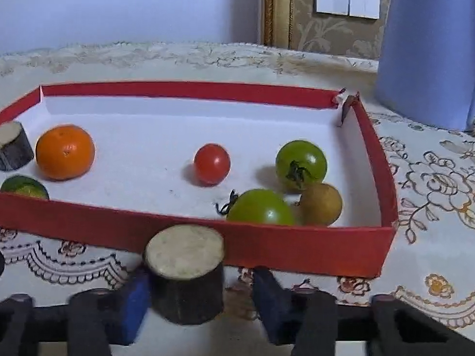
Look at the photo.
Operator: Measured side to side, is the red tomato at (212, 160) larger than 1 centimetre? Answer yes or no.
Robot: yes
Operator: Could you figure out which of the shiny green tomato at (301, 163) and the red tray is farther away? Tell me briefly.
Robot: The red tray is deeper.
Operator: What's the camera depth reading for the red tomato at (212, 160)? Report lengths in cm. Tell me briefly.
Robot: That's 23.8 centimetres.
